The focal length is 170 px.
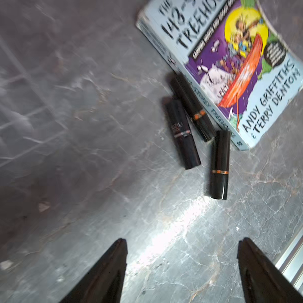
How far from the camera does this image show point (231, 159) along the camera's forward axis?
214mm

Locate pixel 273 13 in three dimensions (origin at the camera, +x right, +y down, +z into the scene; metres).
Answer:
(0.202, -0.216, 0.250)

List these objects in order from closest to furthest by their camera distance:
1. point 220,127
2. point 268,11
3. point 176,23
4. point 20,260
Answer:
1. point 20,260
2. point 176,23
3. point 220,127
4. point 268,11

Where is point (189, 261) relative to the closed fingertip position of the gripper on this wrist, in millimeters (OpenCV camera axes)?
(27, 69, 100)

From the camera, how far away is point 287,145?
0.235 m

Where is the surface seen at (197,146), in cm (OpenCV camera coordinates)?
(5.8, -0.6, 20.7)

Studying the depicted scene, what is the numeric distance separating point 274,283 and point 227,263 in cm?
17.7

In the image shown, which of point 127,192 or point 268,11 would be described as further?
point 268,11

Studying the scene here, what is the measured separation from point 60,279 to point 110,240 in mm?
49

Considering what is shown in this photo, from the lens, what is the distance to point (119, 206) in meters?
0.185

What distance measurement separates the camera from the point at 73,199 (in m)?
0.179

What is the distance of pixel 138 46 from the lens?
20.2cm

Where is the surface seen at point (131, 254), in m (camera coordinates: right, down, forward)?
(-0.019, 0.099, 0.183)

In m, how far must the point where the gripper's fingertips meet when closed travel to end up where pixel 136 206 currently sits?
0.100

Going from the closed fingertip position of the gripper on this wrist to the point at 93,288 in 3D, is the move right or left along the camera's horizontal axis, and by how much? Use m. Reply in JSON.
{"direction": "left", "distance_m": 0.038}

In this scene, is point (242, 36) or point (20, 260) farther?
point (242, 36)

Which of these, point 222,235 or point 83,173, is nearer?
point 83,173

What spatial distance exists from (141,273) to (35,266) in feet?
0.306

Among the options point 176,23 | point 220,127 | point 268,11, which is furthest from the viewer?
point 268,11

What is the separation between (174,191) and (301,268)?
235 mm

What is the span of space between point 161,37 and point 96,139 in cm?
12.4

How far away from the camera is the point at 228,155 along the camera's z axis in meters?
0.194

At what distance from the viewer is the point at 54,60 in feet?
0.608

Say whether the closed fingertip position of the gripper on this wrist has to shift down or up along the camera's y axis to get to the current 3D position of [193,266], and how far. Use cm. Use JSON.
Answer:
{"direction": "down", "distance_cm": 7.6}

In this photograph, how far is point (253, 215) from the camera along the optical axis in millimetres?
214

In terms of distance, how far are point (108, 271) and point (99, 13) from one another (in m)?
0.225

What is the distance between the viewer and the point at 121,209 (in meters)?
0.185
